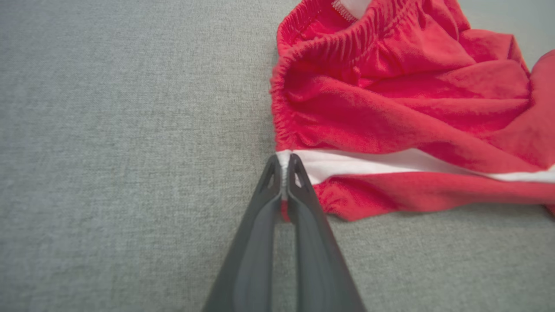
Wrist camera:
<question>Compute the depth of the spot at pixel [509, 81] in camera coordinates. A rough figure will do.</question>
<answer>Approximately 13cm</answer>
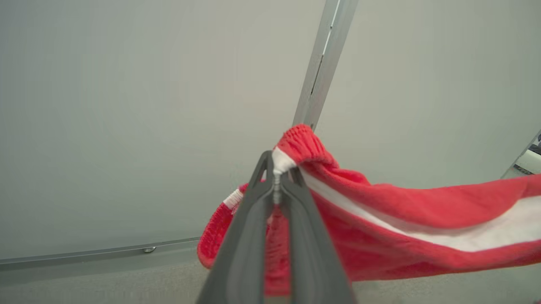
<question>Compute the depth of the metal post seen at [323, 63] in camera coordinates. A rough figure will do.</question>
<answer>Approximately 49cm</answer>
